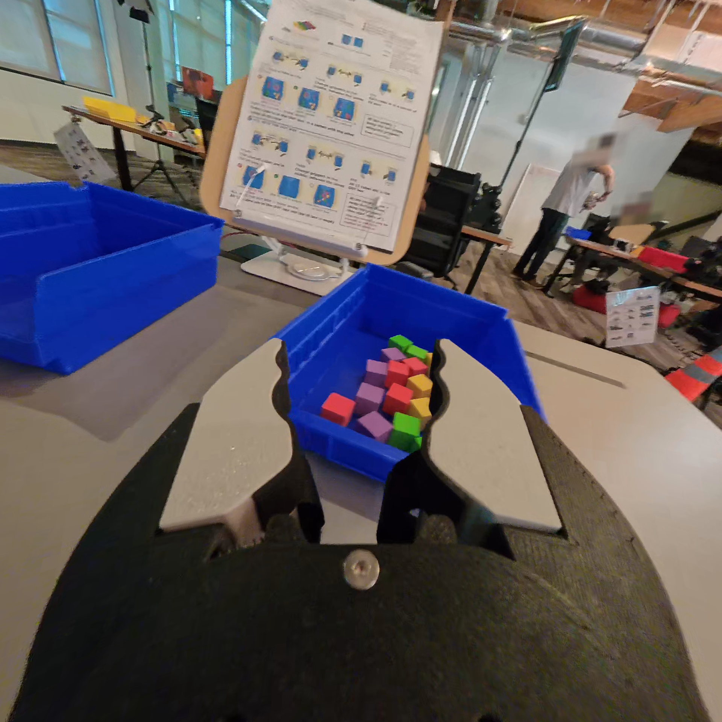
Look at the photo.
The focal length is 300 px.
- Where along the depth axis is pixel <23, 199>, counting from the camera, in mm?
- 373 mm
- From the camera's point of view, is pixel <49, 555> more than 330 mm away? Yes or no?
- No
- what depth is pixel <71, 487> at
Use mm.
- 207 mm
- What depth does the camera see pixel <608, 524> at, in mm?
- 61 mm
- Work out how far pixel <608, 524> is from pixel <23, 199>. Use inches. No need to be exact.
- 24 in
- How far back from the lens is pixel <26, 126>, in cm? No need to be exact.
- 385 cm
